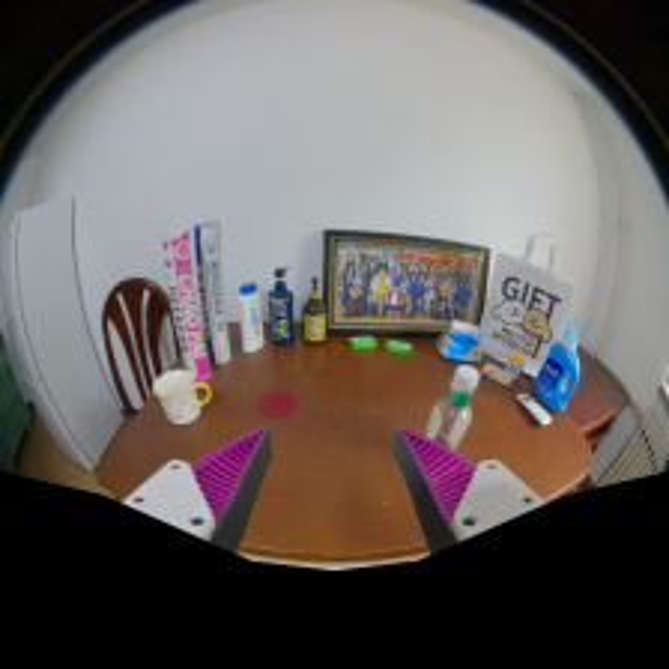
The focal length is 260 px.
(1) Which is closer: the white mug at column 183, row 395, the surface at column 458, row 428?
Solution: surface at column 458, row 428
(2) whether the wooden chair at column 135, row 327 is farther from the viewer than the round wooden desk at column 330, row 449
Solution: yes
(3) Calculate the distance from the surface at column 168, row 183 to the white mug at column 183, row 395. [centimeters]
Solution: 77
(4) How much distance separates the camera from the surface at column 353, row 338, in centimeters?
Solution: 81
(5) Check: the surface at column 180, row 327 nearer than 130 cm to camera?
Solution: yes
